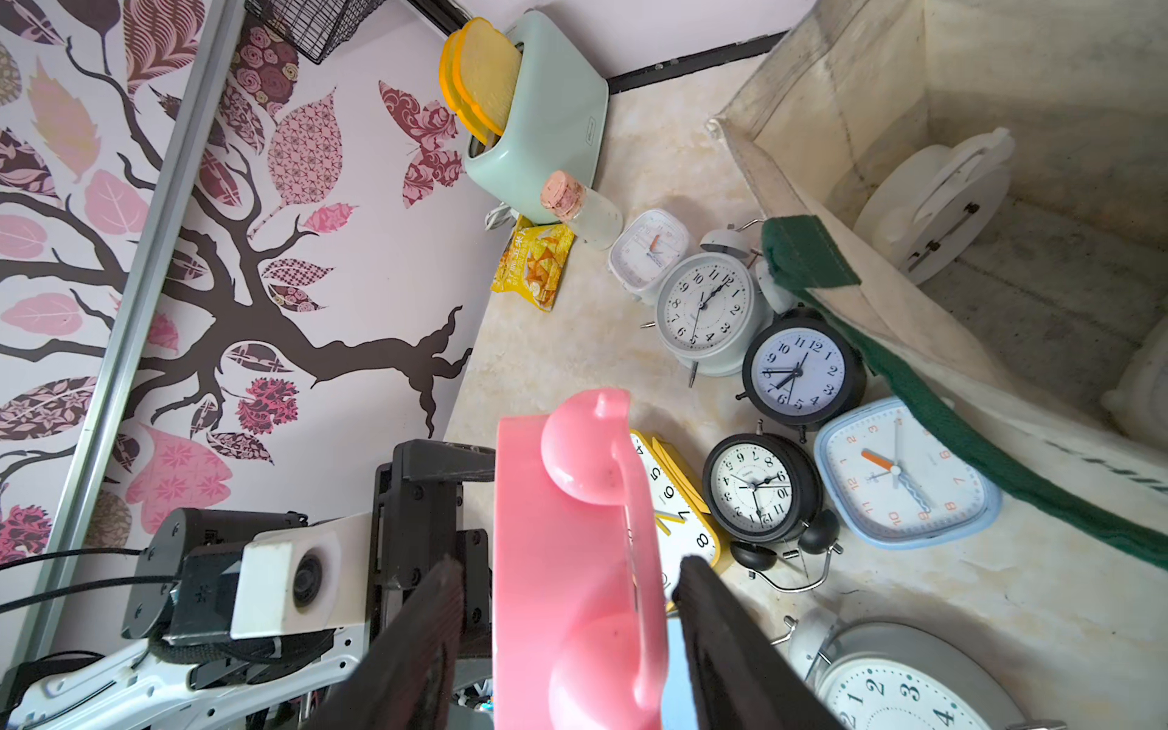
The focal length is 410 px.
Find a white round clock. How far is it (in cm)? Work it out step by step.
Pixel: (712, 315)
Edge pixels: (662, 288), (753, 334)
Apparent size = sqrt((753 - 662)**2 + (334 - 288)**2) = 102 px
Actual size ~ 10.8 cm
Distance = focal length * actual size / apparent size = 410 * 10.8 / 102 = 43.4 cm
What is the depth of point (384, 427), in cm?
75.7
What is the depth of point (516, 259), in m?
0.66
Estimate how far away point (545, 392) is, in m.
0.60
